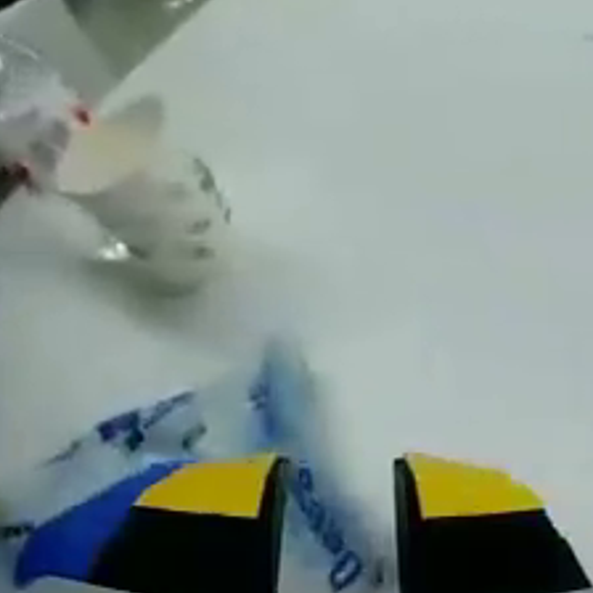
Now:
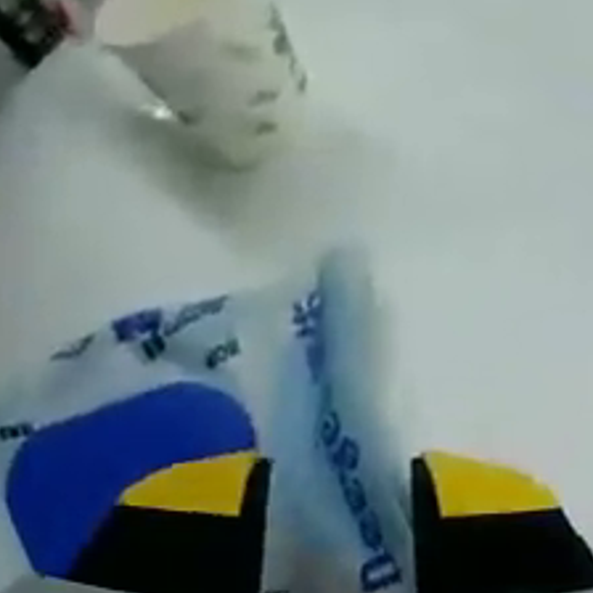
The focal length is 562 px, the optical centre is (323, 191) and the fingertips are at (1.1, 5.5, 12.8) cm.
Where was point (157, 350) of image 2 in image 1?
[138, 443]
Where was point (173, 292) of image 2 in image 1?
[146, 395]
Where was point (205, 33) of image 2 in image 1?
[145, 179]
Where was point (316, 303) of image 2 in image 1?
[264, 383]
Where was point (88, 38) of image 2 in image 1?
[49, 191]
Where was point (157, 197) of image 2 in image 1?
[118, 322]
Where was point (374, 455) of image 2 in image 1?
[332, 492]
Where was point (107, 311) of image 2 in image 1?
[88, 419]
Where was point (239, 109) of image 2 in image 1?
[181, 238]
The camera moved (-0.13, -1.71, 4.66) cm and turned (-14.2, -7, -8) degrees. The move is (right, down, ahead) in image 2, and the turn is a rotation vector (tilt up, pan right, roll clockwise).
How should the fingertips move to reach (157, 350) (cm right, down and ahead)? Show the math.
Match in image 1: (138, 443)
Lens distortion: too large to triangulate
Depth by eye ≈ 19.1 cm
Right of the camera ≈ -6.0 cm
Down from the camera ≈ 5.8 cm
Offset = (right, down, depth) - fingertips = (-6.0, 5.8, 19.1) - (1.1, 5.5, 12.8) = (-7.1, 0.3, 6.3) cm
Between the fingers? no
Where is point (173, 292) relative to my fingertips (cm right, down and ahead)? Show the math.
Match in image 1: (146, 395)
Lens distortion: too large to triangulate
Depth by eye ≈ 21.5 cm
Right of the camera ≈ -6.0 cm
Down from the camera ≈ 4.0 cm
Offset = (right, down, depth) - fingertips = (-6.0, 4.0, 21.5) - (1.1, 5.5, 12.8) = (-7.1, -1.5, 8.7) cm
Between the fingers? no
